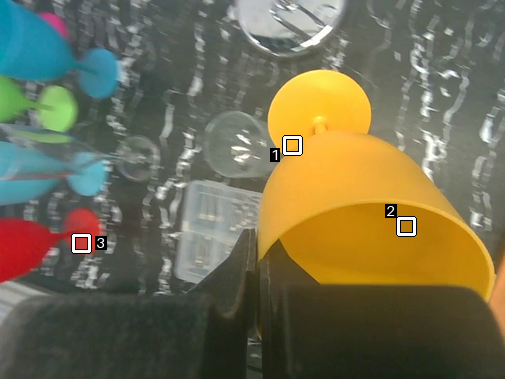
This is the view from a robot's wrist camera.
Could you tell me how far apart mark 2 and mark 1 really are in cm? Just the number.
12.5
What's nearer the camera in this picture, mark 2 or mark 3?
mark 2
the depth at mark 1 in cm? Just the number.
25.6
